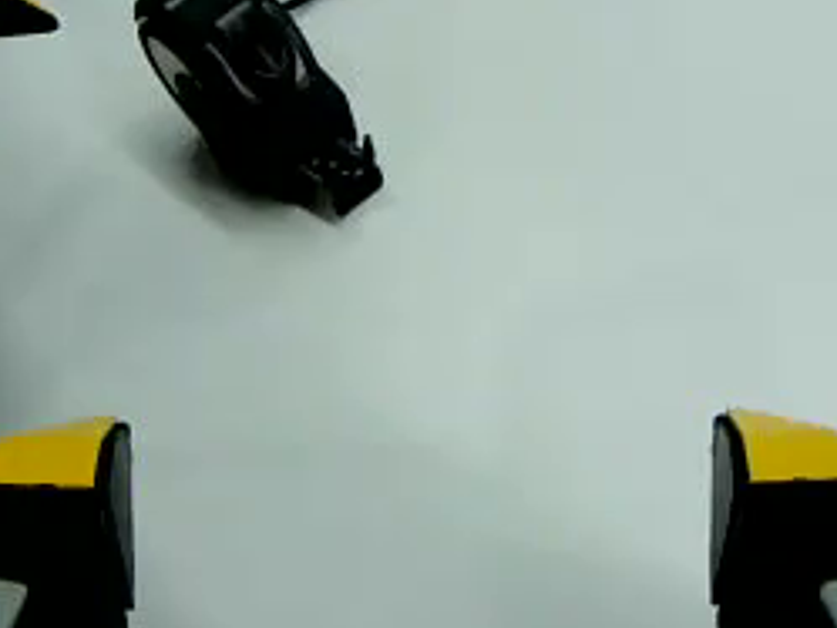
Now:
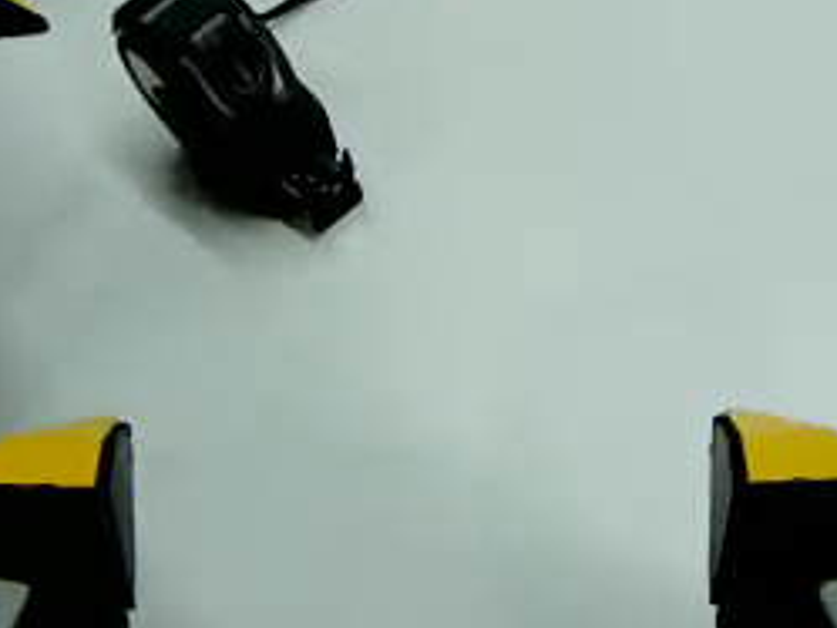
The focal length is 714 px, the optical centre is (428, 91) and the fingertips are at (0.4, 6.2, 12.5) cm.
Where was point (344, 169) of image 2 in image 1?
[365, 154]
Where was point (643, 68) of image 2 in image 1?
[653, 58]
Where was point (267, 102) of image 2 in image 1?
[289, 87]
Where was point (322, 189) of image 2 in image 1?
[343, 173]
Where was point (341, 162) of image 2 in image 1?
[361, 148]
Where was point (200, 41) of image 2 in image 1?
[224, 27]
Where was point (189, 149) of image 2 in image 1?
[209, 136]
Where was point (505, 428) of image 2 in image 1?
[508, 427]
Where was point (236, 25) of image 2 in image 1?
[261, 11]
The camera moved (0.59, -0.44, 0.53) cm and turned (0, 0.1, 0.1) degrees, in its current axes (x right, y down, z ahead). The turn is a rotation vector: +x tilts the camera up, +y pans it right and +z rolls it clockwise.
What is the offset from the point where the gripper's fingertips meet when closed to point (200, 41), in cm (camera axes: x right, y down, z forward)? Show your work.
Same point in image 1: (224, 27)
Lens distortion: too large to triangulate
Estimated depth ≈ 24.8 cm
Right of the camera ≈ -8.2 cm
Down from the camera ≈ -1.8 cm
From the fingertips = (right, down, depth) - fingertips = (-8.2, -1.8, 24.8) - (0.4, 6.2, 12.5) = (-8.6, -8.0, 12.3) cm
Between the fingers? no
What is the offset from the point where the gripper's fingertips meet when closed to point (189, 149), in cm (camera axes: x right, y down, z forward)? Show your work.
Same point in image 1: (209, 136)
Lens distortion: too large to triangulate
Estimated depth ≈ 29.0 cm
Right of the camera ≈ -10.1 cm
Down from the camera ≈ 2.4 cm
From the fingertips = (right, down, depth) - fingertips = (-10.1, 2.4, 29.0) - (0.4, 6.2, 12.5) = (-10.5, -3.8, 16.5) cm
Between the fingers? no
